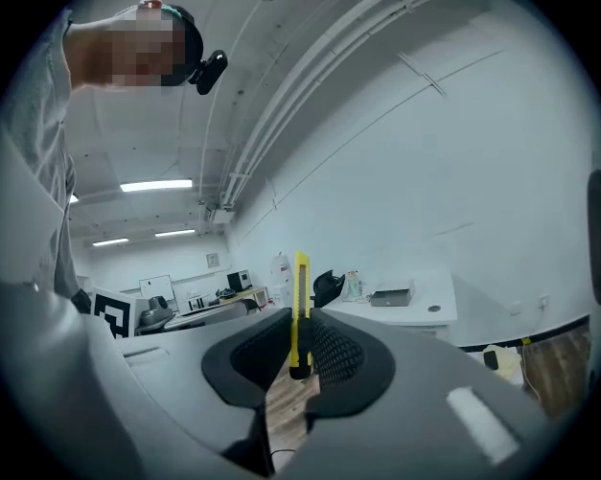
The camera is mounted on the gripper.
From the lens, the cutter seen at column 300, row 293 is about 11.2 centimetres away.
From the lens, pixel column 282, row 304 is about 208.4 centimetres away.
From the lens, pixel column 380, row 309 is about 78.3 centimetres away.
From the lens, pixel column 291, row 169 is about 200.2 centimetres away.
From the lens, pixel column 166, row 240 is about 420.0 centimetres away.
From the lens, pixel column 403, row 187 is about 97.7 centimetres away.
